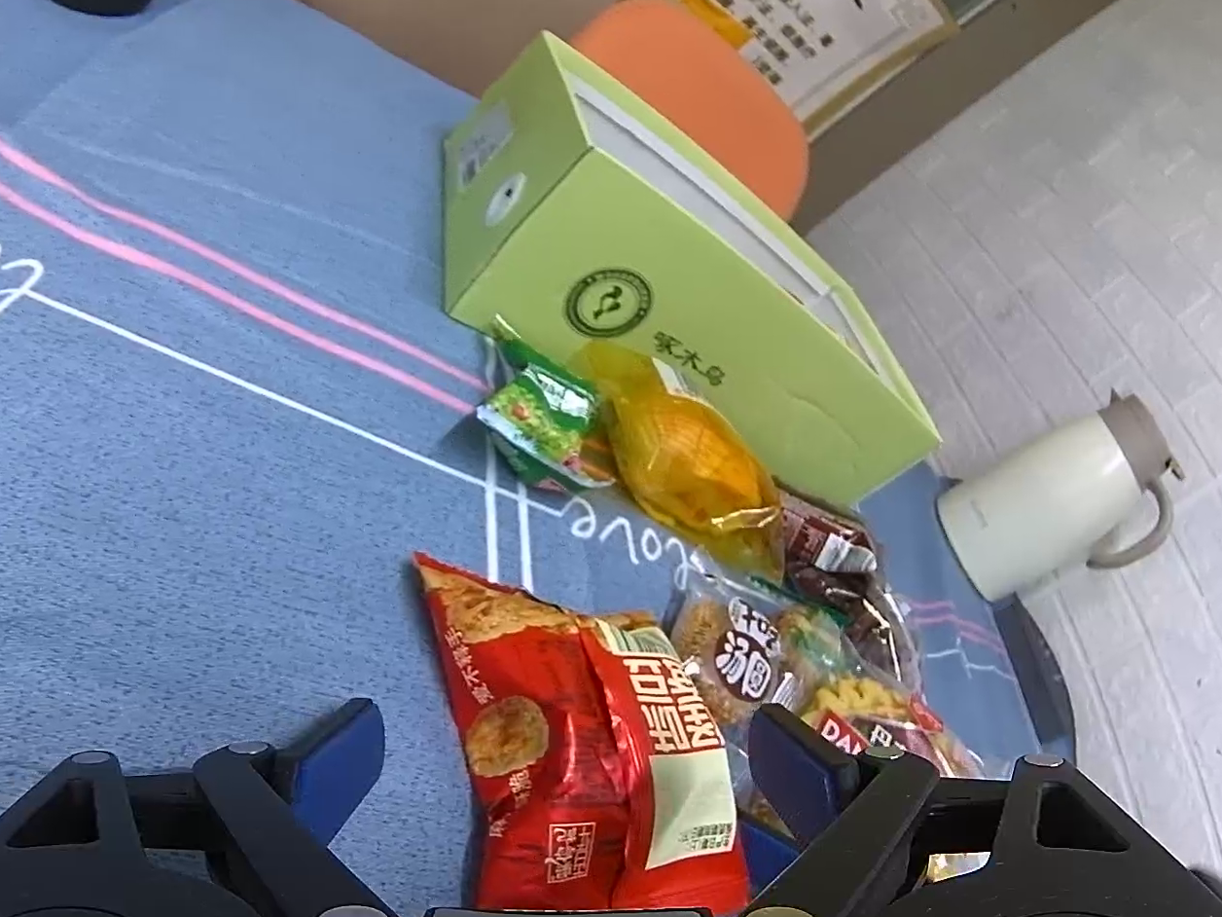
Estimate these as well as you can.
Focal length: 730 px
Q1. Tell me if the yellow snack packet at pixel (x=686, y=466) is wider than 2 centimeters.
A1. yes

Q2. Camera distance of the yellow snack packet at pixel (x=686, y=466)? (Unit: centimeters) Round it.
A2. approximately 28 centimeters

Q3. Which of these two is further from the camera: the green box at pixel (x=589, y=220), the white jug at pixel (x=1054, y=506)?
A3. the white jug

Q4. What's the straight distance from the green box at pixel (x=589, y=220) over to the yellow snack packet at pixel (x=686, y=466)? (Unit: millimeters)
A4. approximately 102 millimeters

